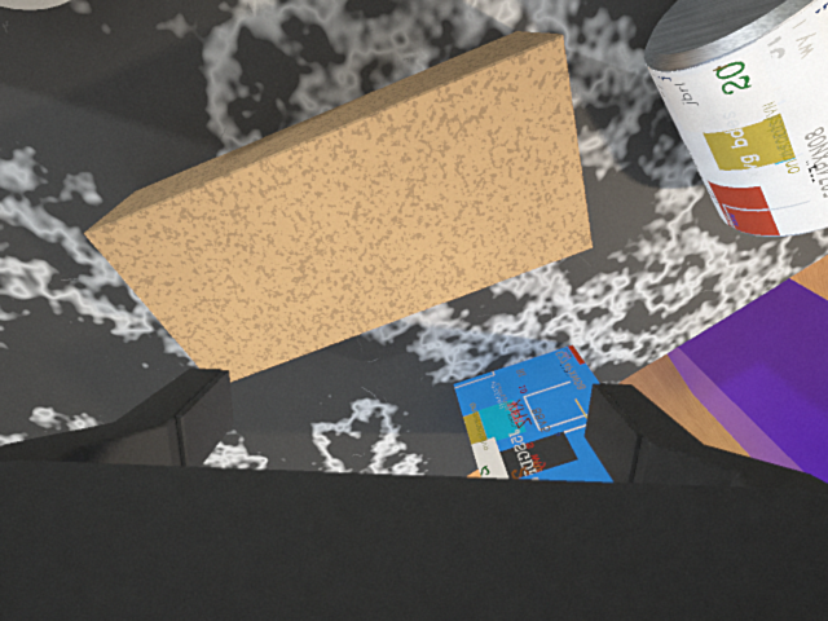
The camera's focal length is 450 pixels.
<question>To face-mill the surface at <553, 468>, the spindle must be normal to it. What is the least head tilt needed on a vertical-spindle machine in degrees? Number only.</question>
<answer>90</answer>
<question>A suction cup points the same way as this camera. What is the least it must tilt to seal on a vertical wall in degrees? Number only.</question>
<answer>56</answer>
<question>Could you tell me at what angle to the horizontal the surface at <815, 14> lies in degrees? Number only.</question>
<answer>5</answer>
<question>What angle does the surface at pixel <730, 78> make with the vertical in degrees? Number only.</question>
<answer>44</answer>
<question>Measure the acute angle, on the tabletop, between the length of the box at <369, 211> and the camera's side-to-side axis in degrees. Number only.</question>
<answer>20</answer>
